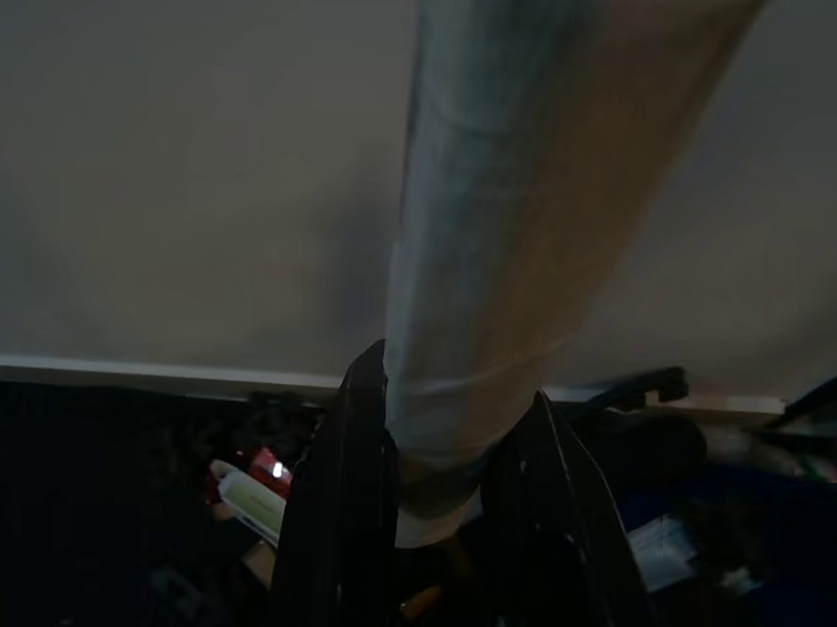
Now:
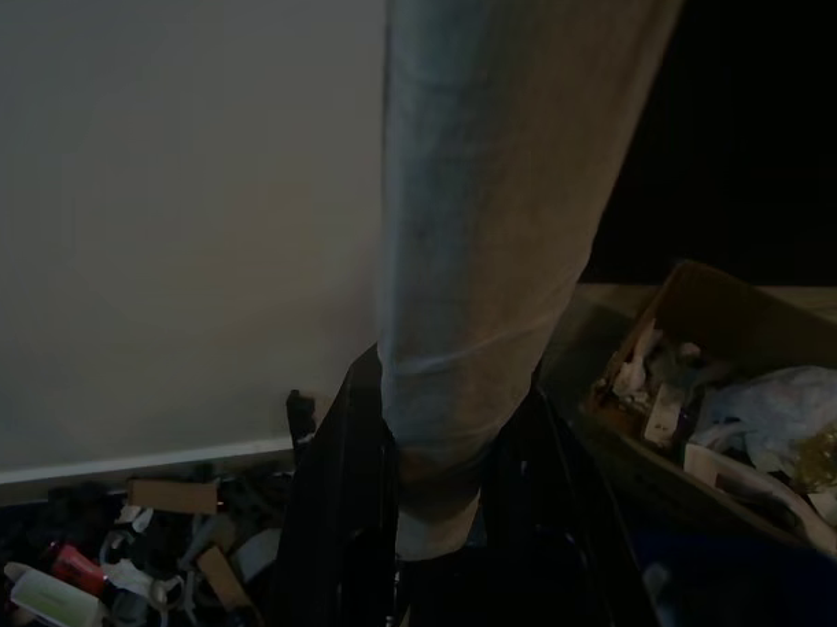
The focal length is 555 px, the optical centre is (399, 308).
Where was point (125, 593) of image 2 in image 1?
hidden
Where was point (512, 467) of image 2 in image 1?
on the gripper
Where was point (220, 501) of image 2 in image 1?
hidden
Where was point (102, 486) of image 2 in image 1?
[307, 397]
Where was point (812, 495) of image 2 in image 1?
out of view
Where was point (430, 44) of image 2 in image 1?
on the gripper
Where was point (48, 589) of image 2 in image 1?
[256, 495]
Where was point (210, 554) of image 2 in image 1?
hidden
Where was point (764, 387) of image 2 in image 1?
out of view
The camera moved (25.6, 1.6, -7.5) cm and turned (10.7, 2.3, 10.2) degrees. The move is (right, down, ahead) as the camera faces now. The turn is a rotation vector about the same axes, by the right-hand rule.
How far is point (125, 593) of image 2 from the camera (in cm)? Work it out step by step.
Same point in image 1: hidden, so can't triangulate
Depth ≈ 60.8 cm
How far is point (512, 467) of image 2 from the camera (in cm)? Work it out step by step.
Same point in image 1: it moves with the camera, so can't triangulate
Depth ≈ 6.7 cm
